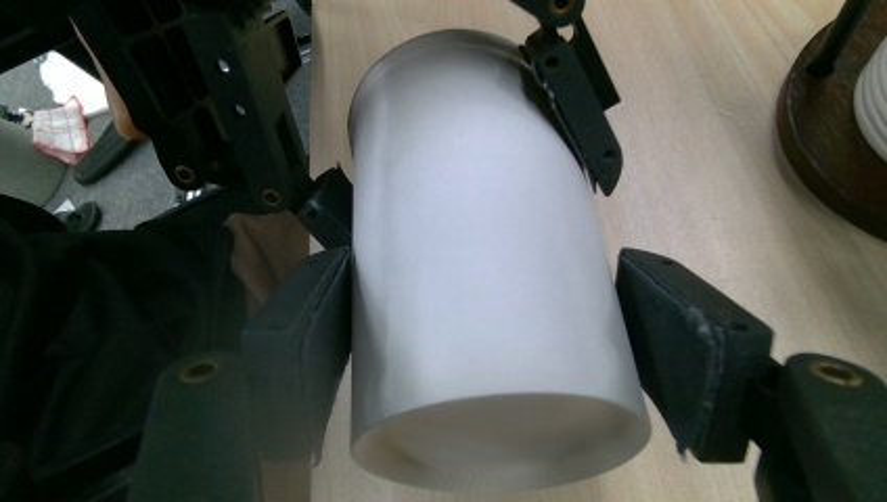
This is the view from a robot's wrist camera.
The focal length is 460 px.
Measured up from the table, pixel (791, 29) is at 0.000 metres.
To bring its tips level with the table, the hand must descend 0.073 metres.
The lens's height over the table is 0.177 metres.
